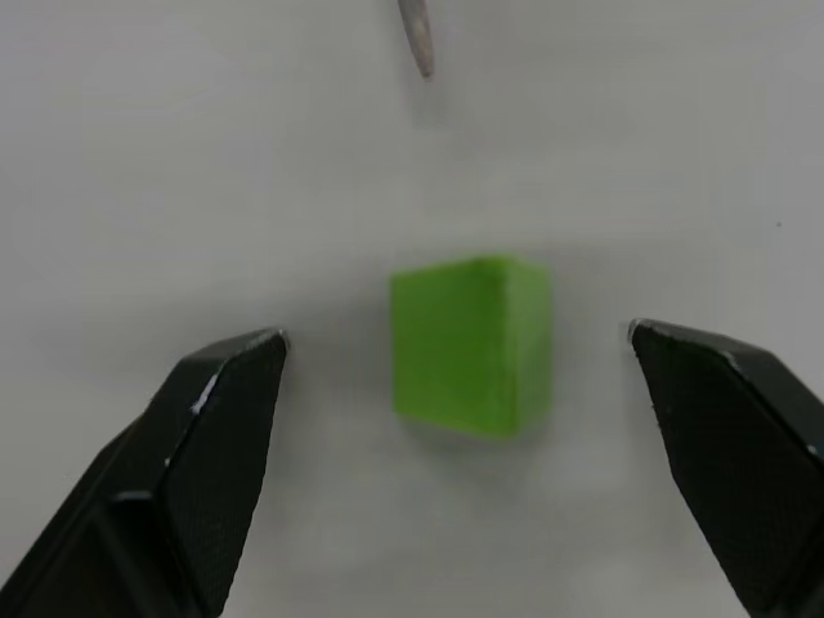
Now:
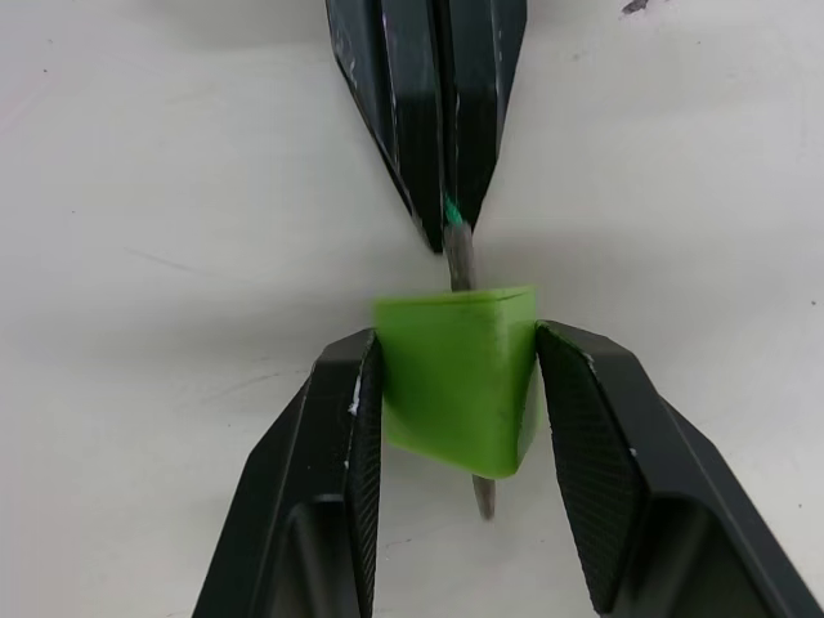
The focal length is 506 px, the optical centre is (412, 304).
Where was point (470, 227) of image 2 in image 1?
moved
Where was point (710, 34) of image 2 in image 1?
out of view
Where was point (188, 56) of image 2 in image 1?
out of view
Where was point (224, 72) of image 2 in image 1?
out of view
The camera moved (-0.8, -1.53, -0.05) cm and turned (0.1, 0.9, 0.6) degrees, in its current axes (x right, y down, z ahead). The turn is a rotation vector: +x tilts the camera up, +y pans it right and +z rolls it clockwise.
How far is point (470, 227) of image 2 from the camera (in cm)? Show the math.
Match in image 1: it moved, so can't triangulate
Depth by eye ≈ 9.5 cm
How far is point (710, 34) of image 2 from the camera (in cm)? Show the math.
Match in image 1: out of view, so can't triangulate
Depth by eye ≈ 11.1 cm
